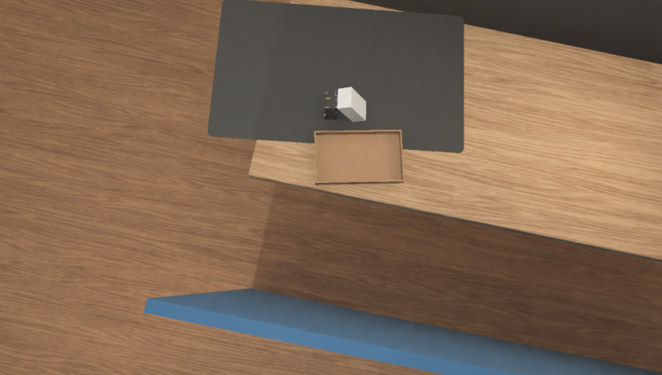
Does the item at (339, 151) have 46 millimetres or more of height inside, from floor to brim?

No

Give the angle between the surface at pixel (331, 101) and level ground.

0 degrees

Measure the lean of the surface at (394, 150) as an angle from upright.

90 degrees

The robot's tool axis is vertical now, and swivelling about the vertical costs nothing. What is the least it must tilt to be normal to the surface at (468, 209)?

0 degrees

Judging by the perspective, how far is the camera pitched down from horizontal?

78 degrees

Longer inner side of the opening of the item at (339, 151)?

216 millimetres

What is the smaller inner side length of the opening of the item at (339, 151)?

127 millimetres

